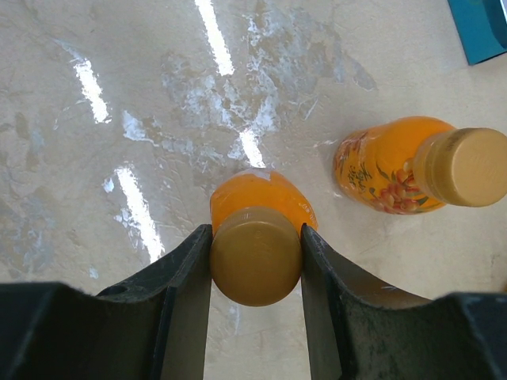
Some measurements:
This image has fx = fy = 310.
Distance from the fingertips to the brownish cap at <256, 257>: 21 millimetres.
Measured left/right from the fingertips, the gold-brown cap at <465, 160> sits 101 millimetres to the right.
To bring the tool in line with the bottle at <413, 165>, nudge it right.
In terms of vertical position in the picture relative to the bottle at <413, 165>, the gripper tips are further down.
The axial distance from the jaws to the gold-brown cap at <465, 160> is 27 millimetres.
